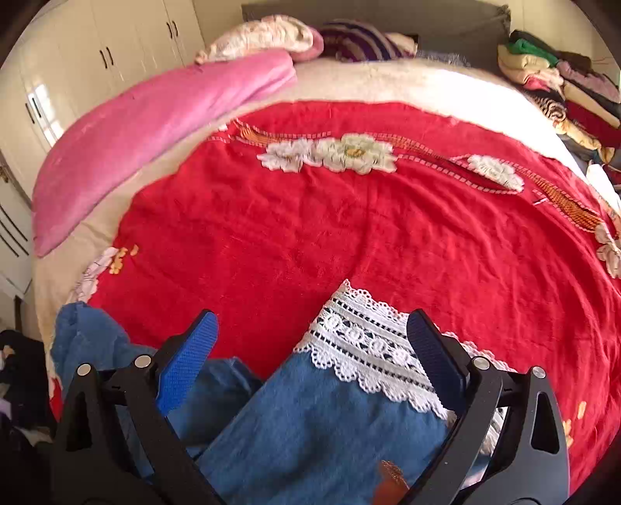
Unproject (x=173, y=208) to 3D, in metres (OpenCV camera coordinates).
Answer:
(-0.186, -0.053, 0.285)

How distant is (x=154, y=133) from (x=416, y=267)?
0.645 m

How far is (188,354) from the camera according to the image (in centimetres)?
7.9

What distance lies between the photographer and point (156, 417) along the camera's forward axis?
41 millimetres

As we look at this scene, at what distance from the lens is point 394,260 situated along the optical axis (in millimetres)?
209

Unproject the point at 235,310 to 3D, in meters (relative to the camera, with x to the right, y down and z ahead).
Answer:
(-0.067, 0.056, 0.201)

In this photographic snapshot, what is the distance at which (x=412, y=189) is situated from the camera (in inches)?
10.02

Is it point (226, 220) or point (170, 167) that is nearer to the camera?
point (226, 220)

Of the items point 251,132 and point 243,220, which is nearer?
point 243,220

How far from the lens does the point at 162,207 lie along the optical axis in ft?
0.949

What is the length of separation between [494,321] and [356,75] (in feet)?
2.962

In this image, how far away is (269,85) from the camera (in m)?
0.647

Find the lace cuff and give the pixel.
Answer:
(369, 349)

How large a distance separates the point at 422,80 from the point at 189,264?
0.908 m

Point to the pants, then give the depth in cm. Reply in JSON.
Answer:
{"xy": [330, 427], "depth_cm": 11.3}

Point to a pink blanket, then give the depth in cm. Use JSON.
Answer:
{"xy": [155, 128], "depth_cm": 46.6}

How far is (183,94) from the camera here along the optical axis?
0.494 metres

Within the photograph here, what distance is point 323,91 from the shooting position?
1.993 feet

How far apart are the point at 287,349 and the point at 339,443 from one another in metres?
0.085

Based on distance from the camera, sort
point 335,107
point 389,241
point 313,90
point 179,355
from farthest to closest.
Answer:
point 313,90 → point 335,107 → point 389,241 → point 179,355
